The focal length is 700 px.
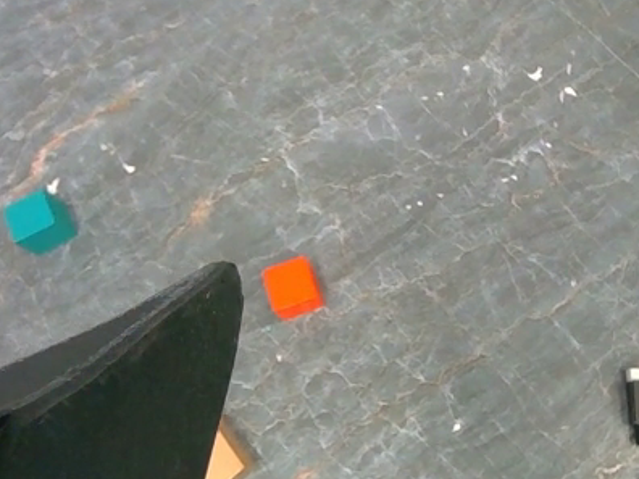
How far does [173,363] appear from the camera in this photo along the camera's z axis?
12.1 centimetres

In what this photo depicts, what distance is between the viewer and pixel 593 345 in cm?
37.8

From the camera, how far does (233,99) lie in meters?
0.468

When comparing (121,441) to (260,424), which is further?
(260,424)

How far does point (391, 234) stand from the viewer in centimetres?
42.0

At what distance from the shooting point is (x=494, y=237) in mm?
408

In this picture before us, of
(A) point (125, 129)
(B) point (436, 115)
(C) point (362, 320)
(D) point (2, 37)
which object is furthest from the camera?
(D) point (2, 37)

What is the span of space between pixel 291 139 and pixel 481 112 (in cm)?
12.3

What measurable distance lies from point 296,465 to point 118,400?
304mm

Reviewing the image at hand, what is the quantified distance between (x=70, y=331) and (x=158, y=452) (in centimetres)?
34.3

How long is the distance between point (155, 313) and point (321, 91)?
0.358m

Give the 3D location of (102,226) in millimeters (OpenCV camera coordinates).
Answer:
(-128, -9, 455)

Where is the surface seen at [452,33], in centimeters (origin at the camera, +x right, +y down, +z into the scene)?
(9.0, -14.0, 45.7)

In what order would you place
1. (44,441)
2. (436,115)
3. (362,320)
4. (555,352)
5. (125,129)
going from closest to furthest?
(44,441), (555,352), (362,320), (436,115), (125,129)

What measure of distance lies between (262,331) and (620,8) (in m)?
0.316

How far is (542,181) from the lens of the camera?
413 mm

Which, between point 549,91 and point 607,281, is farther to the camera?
point 549,91

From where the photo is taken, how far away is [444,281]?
1.330 ft

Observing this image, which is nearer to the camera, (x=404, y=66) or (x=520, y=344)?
(x=520, y=344)

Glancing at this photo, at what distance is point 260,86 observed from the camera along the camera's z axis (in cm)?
46.8

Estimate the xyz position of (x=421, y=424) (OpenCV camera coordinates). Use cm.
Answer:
(5.7, 10.1, 38.4)

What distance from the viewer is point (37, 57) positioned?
19.81 inches

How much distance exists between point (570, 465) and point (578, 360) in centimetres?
5.6
